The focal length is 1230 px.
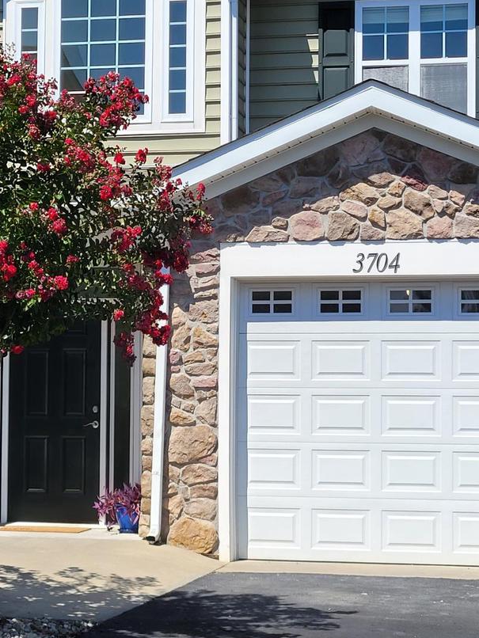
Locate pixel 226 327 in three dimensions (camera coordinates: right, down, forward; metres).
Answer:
(-0.12, 0.08, 11.61)

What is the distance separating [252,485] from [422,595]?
2288mm

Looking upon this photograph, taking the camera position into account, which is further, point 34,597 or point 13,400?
point 13,400

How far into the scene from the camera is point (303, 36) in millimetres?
13921

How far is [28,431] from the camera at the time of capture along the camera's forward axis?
43.6 ft

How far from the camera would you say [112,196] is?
7.69m

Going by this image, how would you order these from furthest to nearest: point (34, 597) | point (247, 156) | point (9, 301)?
point (247, 156) > point (34, 597) > point (9, 301)

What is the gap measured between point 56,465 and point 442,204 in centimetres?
503

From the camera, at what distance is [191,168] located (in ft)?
37.9

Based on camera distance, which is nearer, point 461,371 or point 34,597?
point 34,597

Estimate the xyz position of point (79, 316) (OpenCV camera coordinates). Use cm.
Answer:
(-107, -2, 817)

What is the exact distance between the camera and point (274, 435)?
1168cm

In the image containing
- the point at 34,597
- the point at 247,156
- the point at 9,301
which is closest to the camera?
the point at 9,301

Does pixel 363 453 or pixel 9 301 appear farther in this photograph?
pixel 363 453

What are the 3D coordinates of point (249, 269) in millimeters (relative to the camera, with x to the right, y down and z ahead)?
(97, -468, 11628)

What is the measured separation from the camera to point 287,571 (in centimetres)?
1107

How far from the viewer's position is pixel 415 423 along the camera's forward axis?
1150cm

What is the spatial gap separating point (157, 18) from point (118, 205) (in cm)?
548

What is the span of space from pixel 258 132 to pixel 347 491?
3457mm

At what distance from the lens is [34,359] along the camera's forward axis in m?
13.3

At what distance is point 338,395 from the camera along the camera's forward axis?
1163cm

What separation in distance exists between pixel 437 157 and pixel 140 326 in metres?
4.29

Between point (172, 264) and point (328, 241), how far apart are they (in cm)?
338
